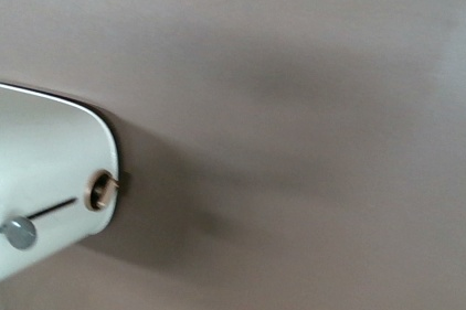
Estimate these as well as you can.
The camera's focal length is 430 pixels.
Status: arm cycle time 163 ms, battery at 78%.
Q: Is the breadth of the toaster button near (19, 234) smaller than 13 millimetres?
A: No
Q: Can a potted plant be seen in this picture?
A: No, there is no potted plant in view.
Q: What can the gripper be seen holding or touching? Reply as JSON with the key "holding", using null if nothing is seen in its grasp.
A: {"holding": null}
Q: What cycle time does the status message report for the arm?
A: 163 ms
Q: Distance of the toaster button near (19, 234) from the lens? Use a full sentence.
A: The z-distance from the camera to the toaster button near (19, 234) is 294 millimetres.
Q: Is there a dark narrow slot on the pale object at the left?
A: Yes, there is.
